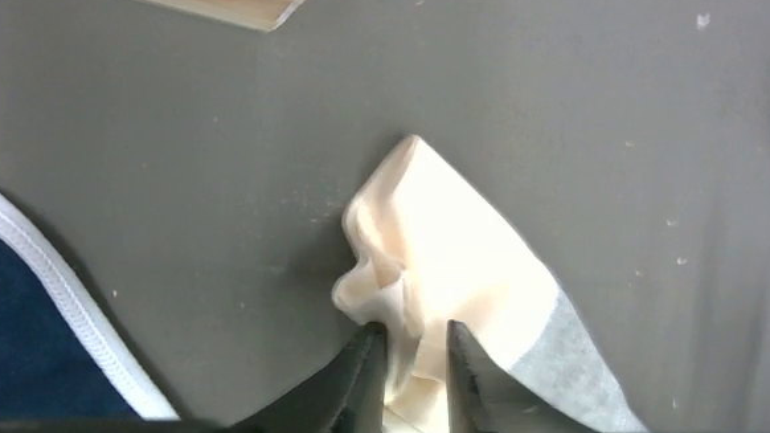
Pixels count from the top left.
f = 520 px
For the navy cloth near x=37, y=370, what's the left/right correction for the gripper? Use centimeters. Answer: I'd say 8.8 centimetres to the left.
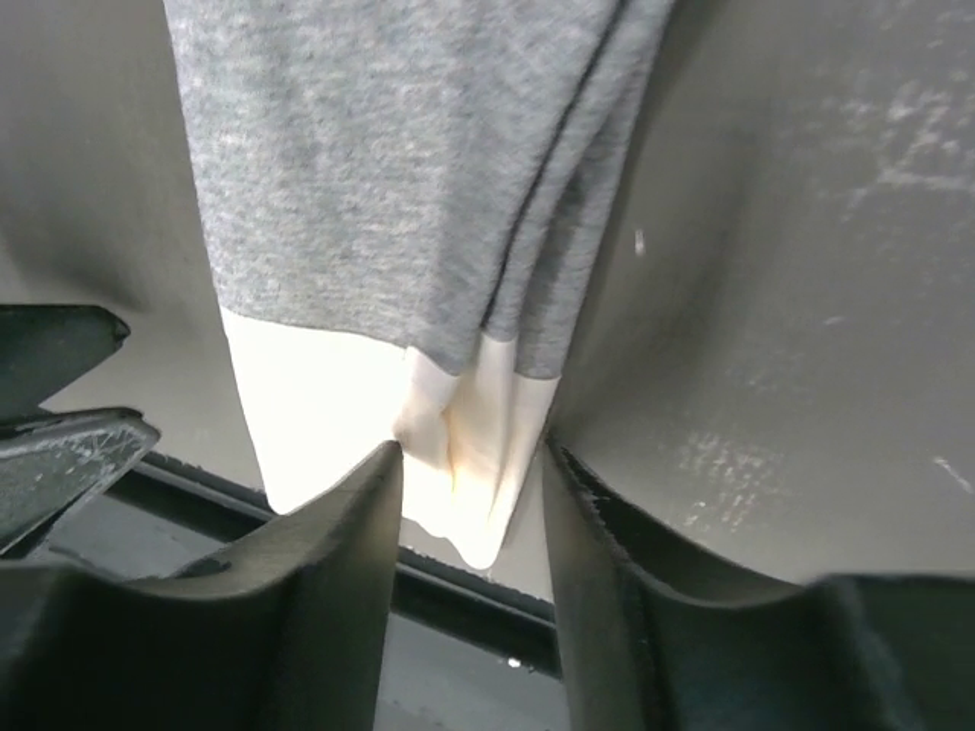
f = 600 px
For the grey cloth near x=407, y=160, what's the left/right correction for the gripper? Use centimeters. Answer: I'd say 1.0 centimetres to the left.
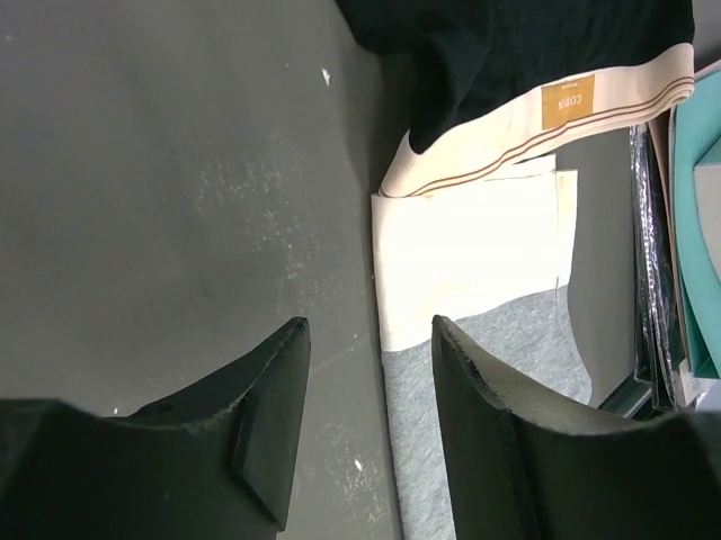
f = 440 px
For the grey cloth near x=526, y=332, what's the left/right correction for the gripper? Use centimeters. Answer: I'd say 10.3 centimetres to the right.
